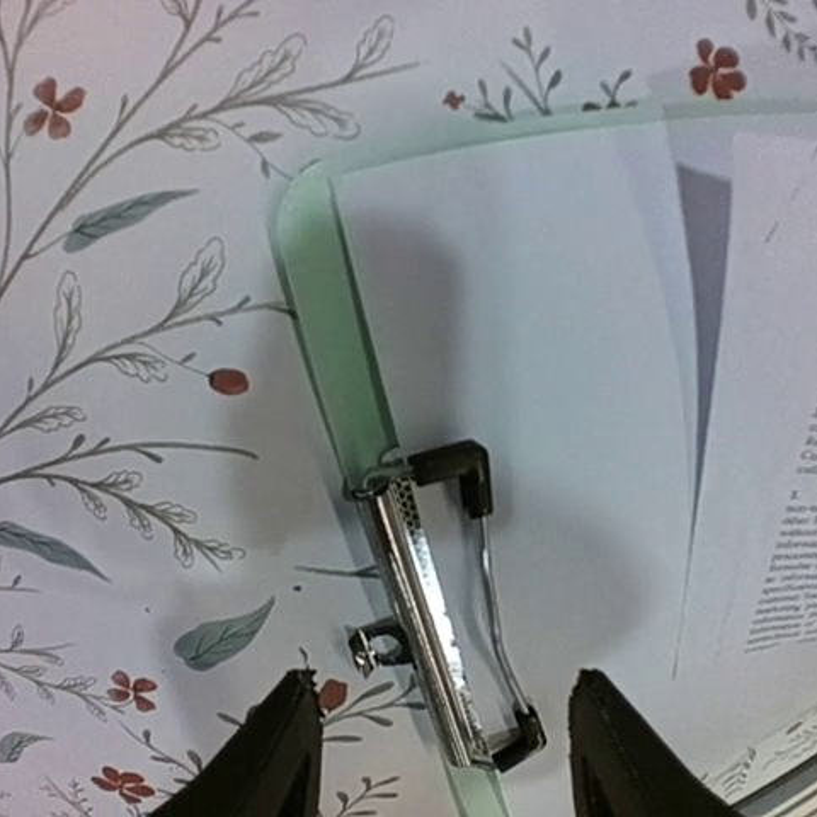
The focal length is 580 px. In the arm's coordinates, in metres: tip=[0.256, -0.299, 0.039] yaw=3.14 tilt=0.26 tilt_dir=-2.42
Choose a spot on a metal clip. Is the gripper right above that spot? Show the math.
Metal clip: at (422, 634)
Spot straight below the gripper: (417, 600)
Error right in the image ≈ 0.001 m
Error up in the image ≈ -0.010 m
Image right, in the arm's axes = (cos(yaw), sin(yaw)) = (cos(3.14), sin(3.14)) = (-1.000, 0.002)
Image up, in the arm's axes = (-sin(yaw), cos(yaw)) = (-0.002, -1.000)
Move = error right * image right + error up * image up = 0.001 * (-1.000, 0.002) + (-0.010) * (-0.002, -1.000) = (-0.001, 0.010) m
Target = tip + move = (0.256, -0.299) + (-0.001, 0.010) = (0.255, -0.289) m
Length of the move = sqrt((-0.001)^2 + 0.010^2) = 0.010 m
Lined up (within 0.02 m)? 0.010 < 0.02, so yes
